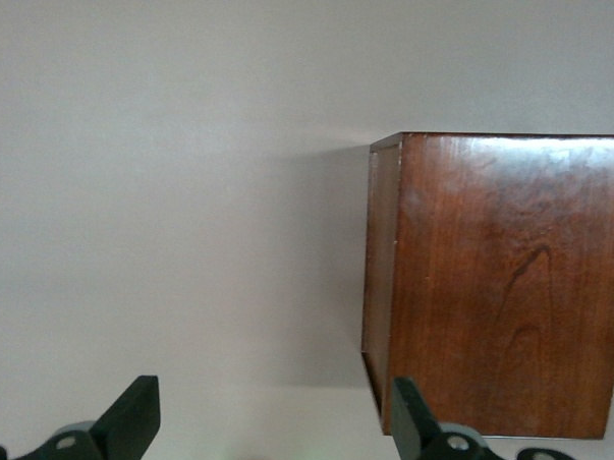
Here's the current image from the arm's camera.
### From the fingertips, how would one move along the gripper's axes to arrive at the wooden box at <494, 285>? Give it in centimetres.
21.9 to the right; 0.0 up; 25.9 forward

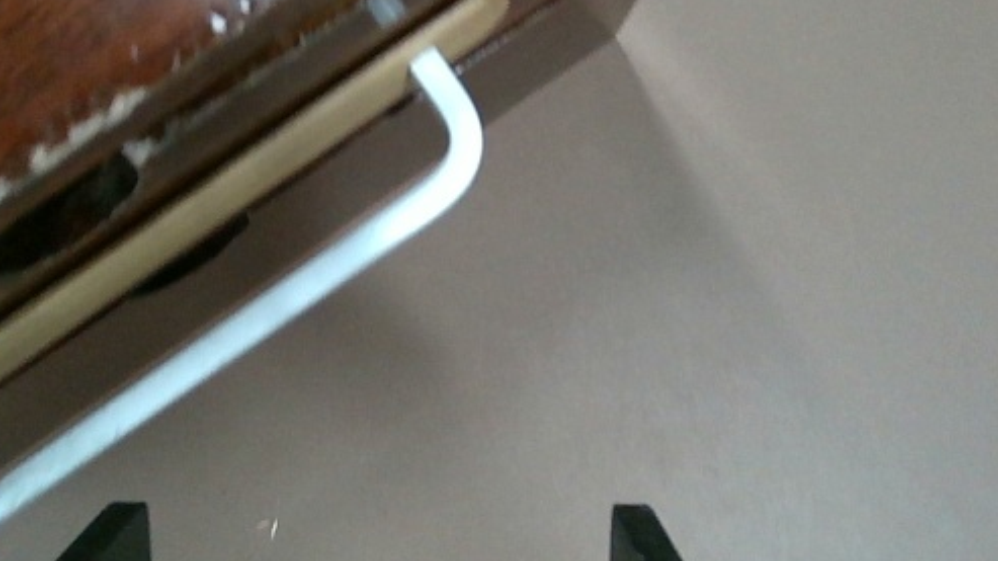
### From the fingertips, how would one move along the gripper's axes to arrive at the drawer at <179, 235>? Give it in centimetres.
4.6 to the left; 6.4 up; 1.7 forward

